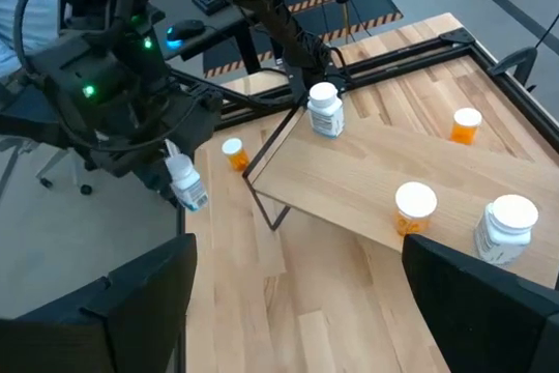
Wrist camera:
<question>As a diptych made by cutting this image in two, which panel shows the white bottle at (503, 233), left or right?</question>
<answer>right</answer>
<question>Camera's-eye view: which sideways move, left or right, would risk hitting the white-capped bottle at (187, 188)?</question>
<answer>left</answer>
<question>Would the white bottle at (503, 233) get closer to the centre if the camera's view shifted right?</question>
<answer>yes</answer>
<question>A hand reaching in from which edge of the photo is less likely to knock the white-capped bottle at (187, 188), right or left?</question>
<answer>right</answer>
